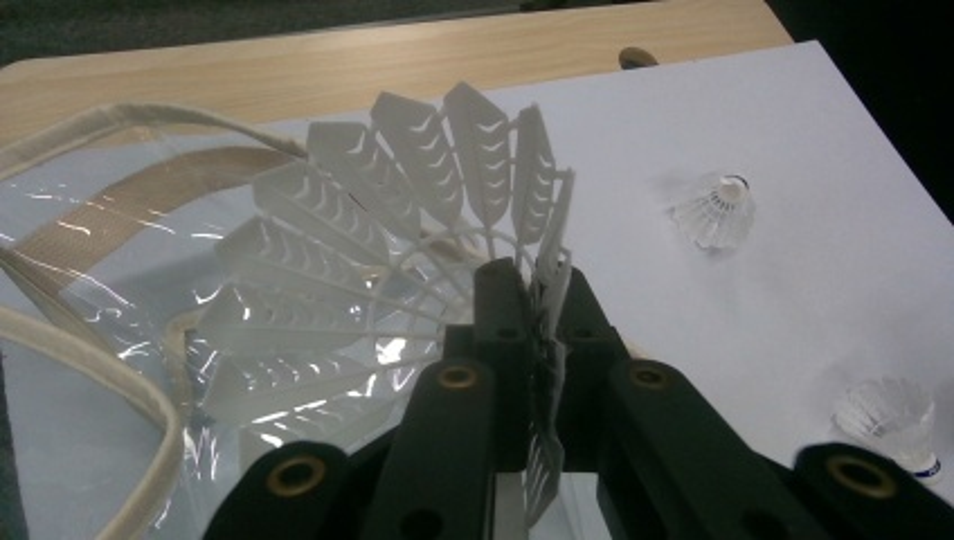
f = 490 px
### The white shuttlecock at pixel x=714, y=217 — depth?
about 43.5 centimetres

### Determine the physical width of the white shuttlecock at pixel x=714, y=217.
about 7.0 centimetres

